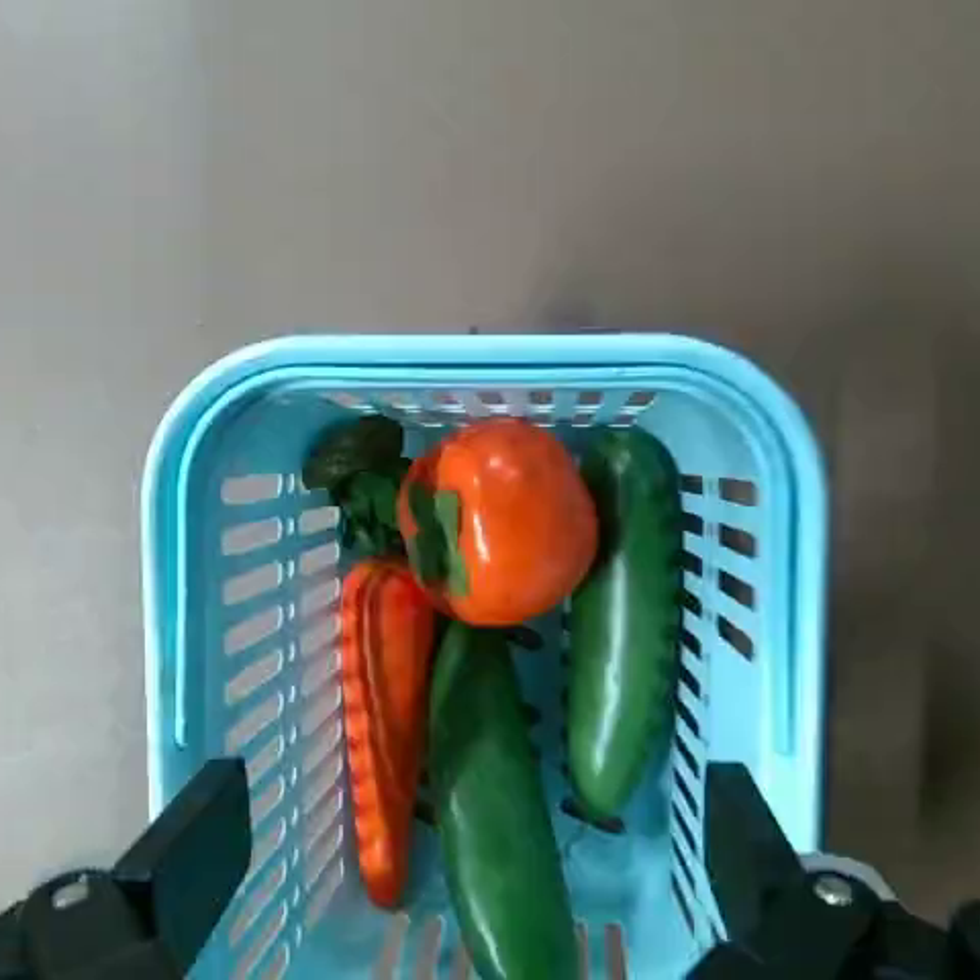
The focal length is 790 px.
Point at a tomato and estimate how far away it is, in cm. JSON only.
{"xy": [497, 519], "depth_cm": 29.7}
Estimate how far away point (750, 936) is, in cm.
8.6
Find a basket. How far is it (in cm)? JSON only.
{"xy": [186, 562], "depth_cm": 23.7}
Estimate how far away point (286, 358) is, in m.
0.231
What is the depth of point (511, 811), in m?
0.314
